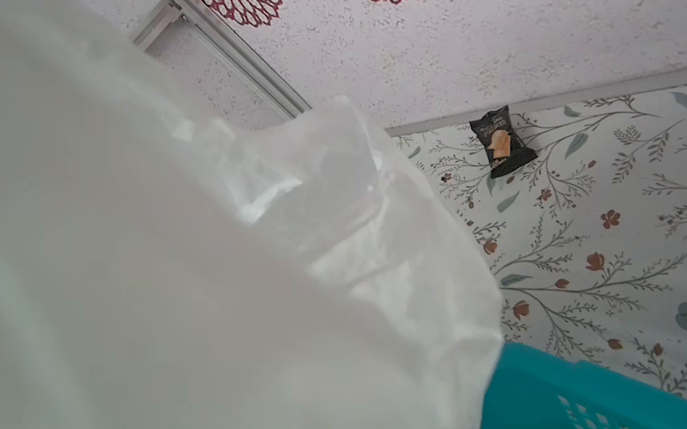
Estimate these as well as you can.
Question: Along the optical axis, what's the offset from the spot at pixel column 538, row 389 to the spot at pixel column 620, row 72?
Answer: 199 mm

Question: Along the optical axis, what's the offset from the spot at pixel column 522, row 406 to the spot at pixel column 686, row 44?
Answer: 125 mm

Question: Along the optical axis, what's the offset from the spot at pixel column 365, row 50 to the spot at pixel column 299, row 60?
Answer: 97 mm

Question: How far from the camera would you say the spot at pixel column 284, row 10 is?
Answer: 643 mm

